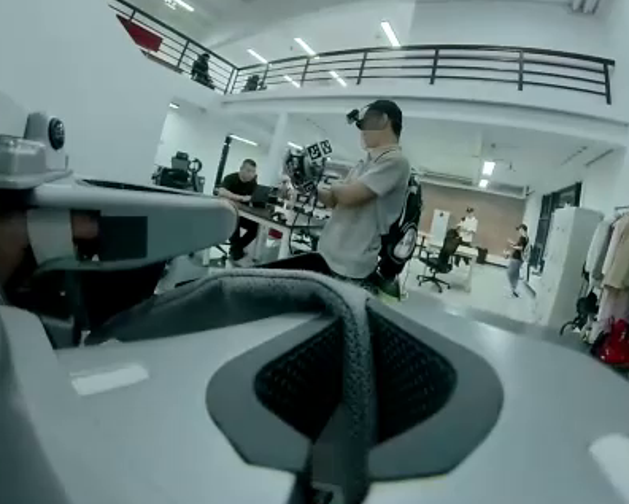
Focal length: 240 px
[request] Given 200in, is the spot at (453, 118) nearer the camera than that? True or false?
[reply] true
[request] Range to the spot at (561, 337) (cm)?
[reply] 179.3cm
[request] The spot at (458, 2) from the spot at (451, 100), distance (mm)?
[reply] 2075mm
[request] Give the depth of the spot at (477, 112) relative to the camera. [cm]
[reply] 210.4cm
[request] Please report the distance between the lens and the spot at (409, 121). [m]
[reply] 2.824m
